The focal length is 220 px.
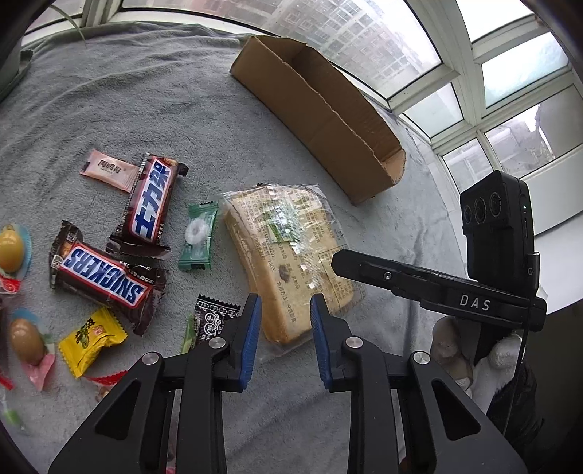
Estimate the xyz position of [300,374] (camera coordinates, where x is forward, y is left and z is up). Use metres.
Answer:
(0.153, -0.010, -0.102)

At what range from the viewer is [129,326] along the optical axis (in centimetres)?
10.0

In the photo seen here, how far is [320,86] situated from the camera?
12.47 inches

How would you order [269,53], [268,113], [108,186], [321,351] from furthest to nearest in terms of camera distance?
[268,113] → [269,53] → [108,186] → [321,351]

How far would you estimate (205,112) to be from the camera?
181 millimetres

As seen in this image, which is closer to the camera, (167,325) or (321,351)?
(321,351)

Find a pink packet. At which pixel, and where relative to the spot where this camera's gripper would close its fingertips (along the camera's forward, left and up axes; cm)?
(109, 170), offset (-1.8, 12.1, 8.4)

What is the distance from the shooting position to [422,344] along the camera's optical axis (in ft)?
0.905

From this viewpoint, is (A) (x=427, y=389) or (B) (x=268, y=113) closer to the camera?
(A) (x=427, y=389)

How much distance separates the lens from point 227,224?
15.3cm

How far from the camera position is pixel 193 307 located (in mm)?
128

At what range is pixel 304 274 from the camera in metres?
0.148

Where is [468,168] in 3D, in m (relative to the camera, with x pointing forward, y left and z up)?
(0.989, -1.124, 0.456)

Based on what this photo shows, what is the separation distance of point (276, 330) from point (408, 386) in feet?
0.296

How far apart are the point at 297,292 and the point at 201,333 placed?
0.064 metres

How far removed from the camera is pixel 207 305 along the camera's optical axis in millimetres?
122

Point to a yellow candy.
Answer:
(91, 339)

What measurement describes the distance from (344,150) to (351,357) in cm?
21.2

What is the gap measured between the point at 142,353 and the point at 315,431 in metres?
0.149

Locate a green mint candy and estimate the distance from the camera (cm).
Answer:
(197, 237), 13.8 cm
